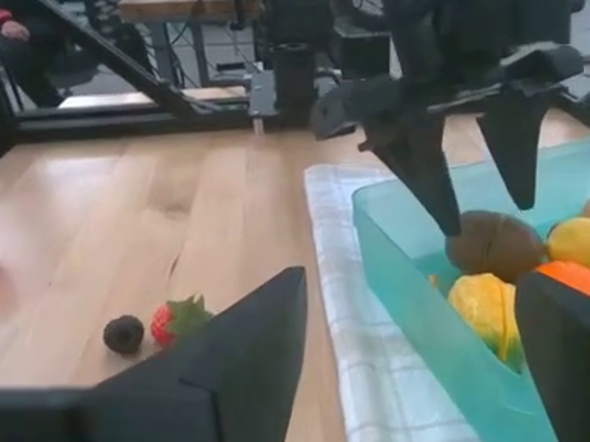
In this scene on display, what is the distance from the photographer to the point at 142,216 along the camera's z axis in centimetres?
46.8

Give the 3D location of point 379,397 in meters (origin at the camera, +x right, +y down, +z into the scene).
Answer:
(0.046, 0.095, 0.260)

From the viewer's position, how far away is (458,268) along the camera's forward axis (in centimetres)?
32.1

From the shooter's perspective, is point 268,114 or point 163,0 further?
point 163,0

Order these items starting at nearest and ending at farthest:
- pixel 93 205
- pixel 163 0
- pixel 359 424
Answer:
pixel 359 424, pixel 93 205, pixel 163 0

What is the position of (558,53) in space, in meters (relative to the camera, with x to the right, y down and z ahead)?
(0.169, -0.107, 0.291)

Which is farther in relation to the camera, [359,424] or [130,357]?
[130,357]

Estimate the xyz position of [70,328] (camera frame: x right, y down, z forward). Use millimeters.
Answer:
(-145, 71, 345)

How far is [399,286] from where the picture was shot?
0.930ft

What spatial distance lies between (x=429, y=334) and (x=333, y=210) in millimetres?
189

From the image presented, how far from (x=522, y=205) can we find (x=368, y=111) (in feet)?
0.46

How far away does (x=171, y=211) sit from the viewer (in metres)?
0.47

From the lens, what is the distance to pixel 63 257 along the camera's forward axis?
0.42 metres

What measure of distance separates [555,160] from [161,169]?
0.40 meters

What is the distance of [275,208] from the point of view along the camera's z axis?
460 millimetres

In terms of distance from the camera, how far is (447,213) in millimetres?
286

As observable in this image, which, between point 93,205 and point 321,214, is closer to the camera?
point 321,214

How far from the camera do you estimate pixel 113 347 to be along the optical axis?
0.31 metres

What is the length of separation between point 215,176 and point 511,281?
0.33m

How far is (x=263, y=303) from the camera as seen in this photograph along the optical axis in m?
0.09

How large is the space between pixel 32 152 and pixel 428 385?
0.55 metres

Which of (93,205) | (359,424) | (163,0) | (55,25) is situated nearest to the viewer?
(359,424)

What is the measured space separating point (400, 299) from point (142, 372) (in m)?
0.24
